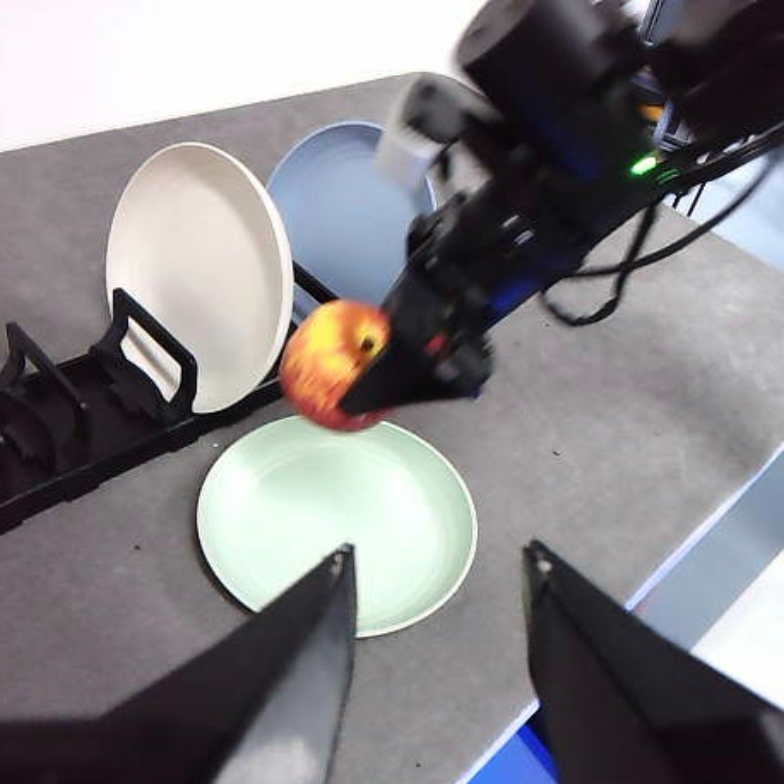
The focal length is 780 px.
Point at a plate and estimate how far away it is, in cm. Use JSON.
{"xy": [338, 522], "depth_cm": 58.1}
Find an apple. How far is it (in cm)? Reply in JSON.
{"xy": [334, 363], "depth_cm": 42.6}
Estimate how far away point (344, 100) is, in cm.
110.3
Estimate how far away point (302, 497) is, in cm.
59.1
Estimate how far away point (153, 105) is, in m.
0.940
